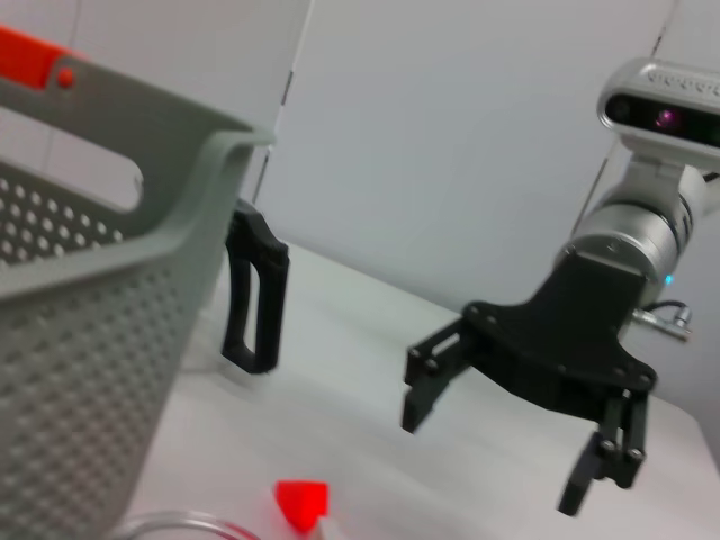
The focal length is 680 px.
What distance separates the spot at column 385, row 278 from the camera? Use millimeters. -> 888
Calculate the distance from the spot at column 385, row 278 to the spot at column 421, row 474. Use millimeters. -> 447
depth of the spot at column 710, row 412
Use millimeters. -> 804
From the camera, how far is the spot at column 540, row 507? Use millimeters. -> 472
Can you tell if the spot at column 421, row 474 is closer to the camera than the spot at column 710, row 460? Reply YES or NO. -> YES
